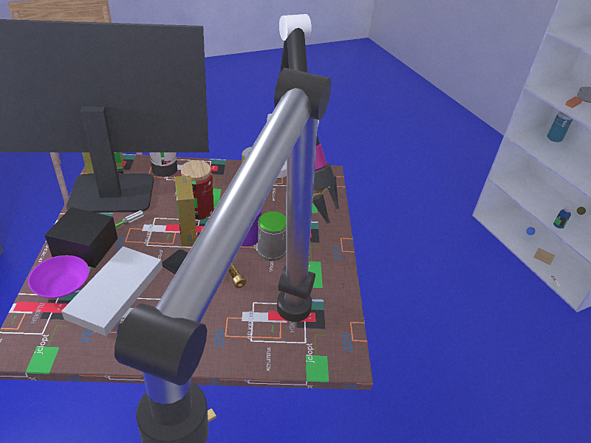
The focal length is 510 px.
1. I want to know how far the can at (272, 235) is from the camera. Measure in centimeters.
~123 cm
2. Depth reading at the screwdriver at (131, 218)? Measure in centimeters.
~135 cm
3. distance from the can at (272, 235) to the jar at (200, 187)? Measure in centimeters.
~24 cm
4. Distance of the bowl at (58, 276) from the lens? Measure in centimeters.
~120 cm
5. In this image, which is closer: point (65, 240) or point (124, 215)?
point (65, 240)
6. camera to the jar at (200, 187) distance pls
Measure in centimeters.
~131 cm
